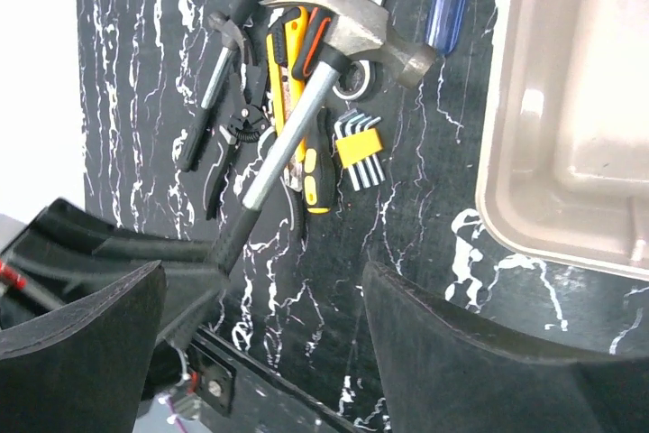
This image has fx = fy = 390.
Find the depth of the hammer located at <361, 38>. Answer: The camera's distance to the hammer located at <361, 38> comes out to 16.8 centimeters.
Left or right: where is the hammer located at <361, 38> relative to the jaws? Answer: To line up with the hammer located at <361, 38>, the gripper must shift right.
